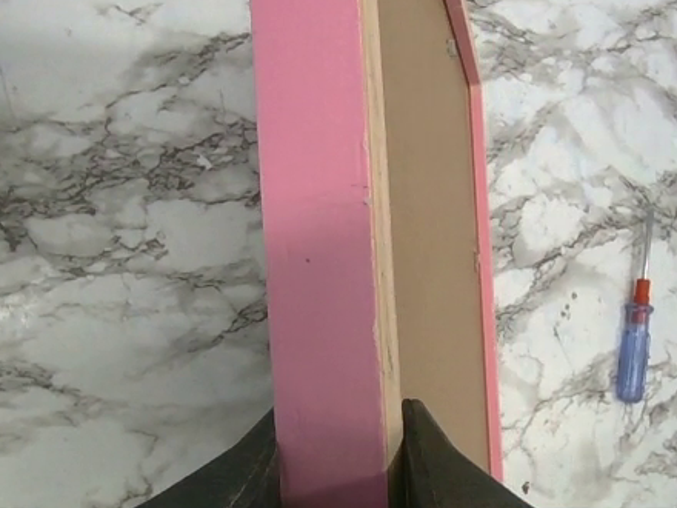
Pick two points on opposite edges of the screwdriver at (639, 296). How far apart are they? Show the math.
Real span ~ 16.3 cm
Edge pixels: (629, 402), (647, 217)
Apparent span = sqrt((647 - 629)**2 + (402 - 217)**2) = 186 px
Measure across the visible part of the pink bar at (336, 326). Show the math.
Real span ~ 1.9 cm
Edge pixels: (269, 330), (374, 324)
Apparent span = sqrt((374 - 269)**2 + (330 - 324)**2) = 105 px
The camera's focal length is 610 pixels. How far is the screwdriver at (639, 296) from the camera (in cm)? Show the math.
Distance = focal length * real span / apparent span = 610 * 16.3 / 186 = 53.5 cm
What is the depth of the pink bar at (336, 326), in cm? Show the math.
Distance = focal length * real span / apparent span = 610 * 1.9 / 105 = 11.0 cm
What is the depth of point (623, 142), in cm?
51.2
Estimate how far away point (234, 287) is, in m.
0.35
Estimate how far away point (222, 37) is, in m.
0.35
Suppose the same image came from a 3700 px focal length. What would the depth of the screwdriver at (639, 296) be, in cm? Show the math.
Distance = focal length * real span / apparent span = 3700 * 16.3 / 186 = 324.2 cm
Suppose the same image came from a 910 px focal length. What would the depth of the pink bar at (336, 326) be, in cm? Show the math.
Distance = focal length * real span / apparent span = 910 * 1.9 / 105 = 16.5 cm
